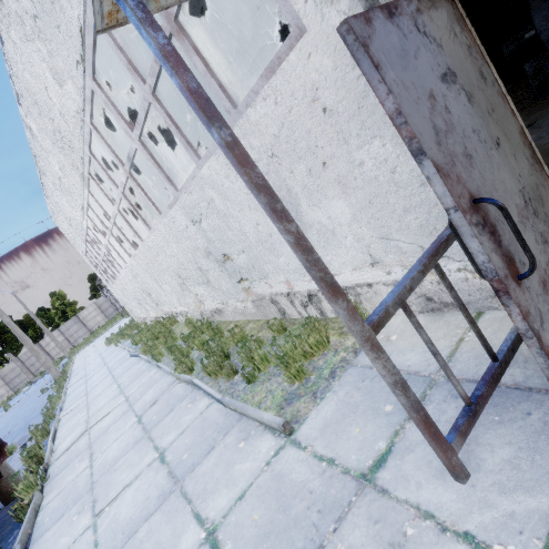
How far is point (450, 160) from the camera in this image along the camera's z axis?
1.57 metres

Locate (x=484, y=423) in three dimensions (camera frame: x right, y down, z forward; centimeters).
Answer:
(129, 93, 231)

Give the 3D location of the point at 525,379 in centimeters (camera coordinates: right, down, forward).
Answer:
(159, 68, 242)

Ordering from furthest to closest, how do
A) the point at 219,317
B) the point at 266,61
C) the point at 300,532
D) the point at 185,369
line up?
the point at 266,61 → the point at 219,317 → the point at 185,369 → the point at 300,532

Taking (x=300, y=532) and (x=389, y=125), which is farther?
(x=389, y=125)

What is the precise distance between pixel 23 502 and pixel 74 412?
5.08 metres

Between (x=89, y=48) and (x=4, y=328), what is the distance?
51115mm

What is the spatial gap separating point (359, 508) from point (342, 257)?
2.46 meters

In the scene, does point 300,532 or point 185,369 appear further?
point 185,369

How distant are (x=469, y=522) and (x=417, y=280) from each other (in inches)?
49.7

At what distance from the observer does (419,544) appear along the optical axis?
6.29ft

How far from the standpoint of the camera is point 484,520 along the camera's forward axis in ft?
6.07

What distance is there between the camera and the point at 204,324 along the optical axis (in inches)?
333

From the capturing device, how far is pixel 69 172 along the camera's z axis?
10190mm

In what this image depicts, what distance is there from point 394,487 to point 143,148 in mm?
5814

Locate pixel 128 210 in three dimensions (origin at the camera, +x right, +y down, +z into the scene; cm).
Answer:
(-939, -409, 2194)

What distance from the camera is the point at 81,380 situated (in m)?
15.4

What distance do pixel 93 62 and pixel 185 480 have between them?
5982mm

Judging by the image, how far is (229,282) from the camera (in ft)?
22.5

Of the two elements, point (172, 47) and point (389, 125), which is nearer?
point (172, 47)

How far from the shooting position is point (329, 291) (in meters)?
1.77

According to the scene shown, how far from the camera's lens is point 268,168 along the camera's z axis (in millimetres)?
3969

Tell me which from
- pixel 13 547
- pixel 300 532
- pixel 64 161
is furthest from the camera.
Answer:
pixel 64 161
